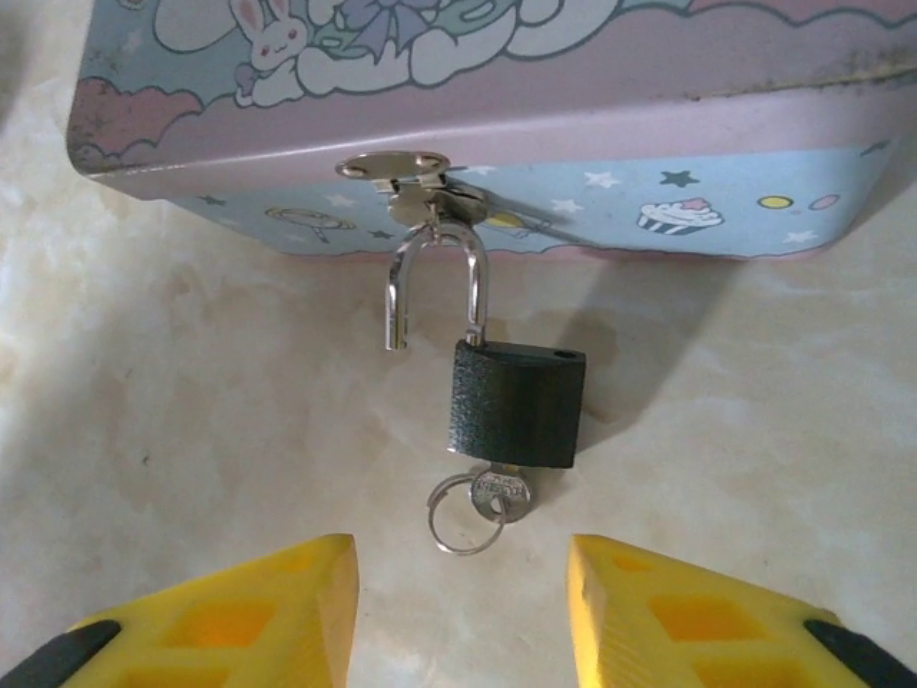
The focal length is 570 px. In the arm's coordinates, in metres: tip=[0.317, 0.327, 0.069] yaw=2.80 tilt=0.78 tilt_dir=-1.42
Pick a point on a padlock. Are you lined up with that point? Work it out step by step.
Padlock: at (516, 404)
Going straight down, the gripper lands at: (557, 531)
Error right in the image ≈ -0.002 m
Error up in the image ≈ 0.030 m
Image right, in the arm's axes = (cos(yaw), sin(yaw)) = (cos(2.80), sin(2.80)) = (-0.942, 0.335)
Image up, in the arm's axes = (-sin(yaw), cos(yaw)) = (-0.335, -0.942)
Move = error right * image right + error up * image up = -0.002 * (-0.942, 0.335) + 0.030 * (-0.335, -0.942) = (-0.008, -0.029) m
Goal = tip + move = (0.317, 0.327) + (-0.008, -0.029) = (0.309, 0.298) m
Distance to move = sqrt((-0.008)^2 + (-0.029)^2) = 0.030 m
Lined up (within 0.02 m)? 0.030 >= 0.02, so no
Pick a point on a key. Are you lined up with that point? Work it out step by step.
Key: at (499, 492)
Going straight down, the gripper lands at: (557, 531)
Error right in the image ≈ -0.015 m
Error up in the image ≈ 0.010 m
Image right, in the arm's axes = (cos(yaw), sin(yaw)) = (cos(2.80), sin(2.80)) = (-0.942, 0.335)
Image up, in the arm's axes = (-sin(yaw), cos(yaw)) = (-0.335, -0.942)
Move = error right * image right + error up * image up = -0.015 * (-0.942, 0.335) + 0.010 * (-0.335, -0.942) = (0.011, -0.014) m
Goal = tip + move = (0.317, 0.327) + (0.011, -0.014) = (0.328, 0.313) m
Distance to move = sqrt(0.011^2 + (-0.014)^2) = 0.018 m
Lined up (within 0.02 m)? 0.018 < 0.02, so yes
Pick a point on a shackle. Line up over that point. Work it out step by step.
Shackle: at (429, 273)
Going straight down, the gripper lands at: (557, 531)
Error right in the image ≈ -0.036 m
Error up in the image ≈ 0.074 m
Image right, in the arm's axes = (cos(yaw), sin(yaw)) = (cos(2.80), sin(2.80)) = (-0.942, 0.335)
Image up, in the arm's axes = (-sin(yaw), cos(yaw)) = (-0.335, -0.942)
Move = error right * image right + error up * image up = -0.036 * (-0.942, 0.335) + 0.074 * (-0.335, -0.942) = (0.009, -0.082) m
Goal = tip + move = (0.317, 0.327) + (0.009, -0.082) = (0.326, 0.245) m
Distance to move = sqrt(0.009^2 + (-0.082)^2) = 0.082 m
Lined up to begin with (within 0.02 m)? 0.082 >= 0.02, so no
